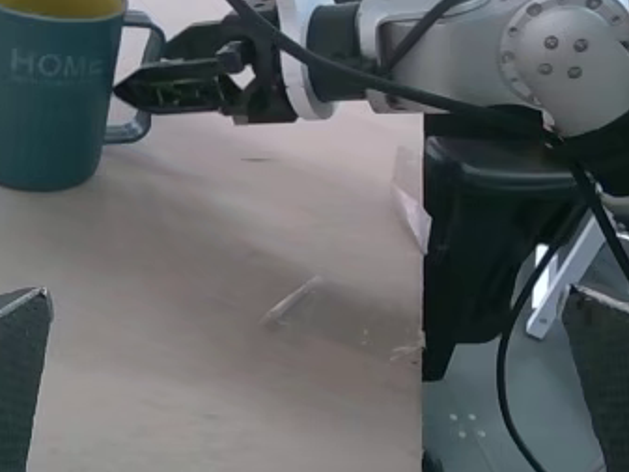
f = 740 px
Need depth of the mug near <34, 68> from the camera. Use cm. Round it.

32 cm

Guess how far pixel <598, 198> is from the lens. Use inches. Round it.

15 in

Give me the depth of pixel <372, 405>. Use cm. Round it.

31 cm

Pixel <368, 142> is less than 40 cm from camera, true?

no

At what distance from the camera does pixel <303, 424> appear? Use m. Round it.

0.29 m

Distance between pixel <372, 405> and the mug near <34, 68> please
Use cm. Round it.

21 cm

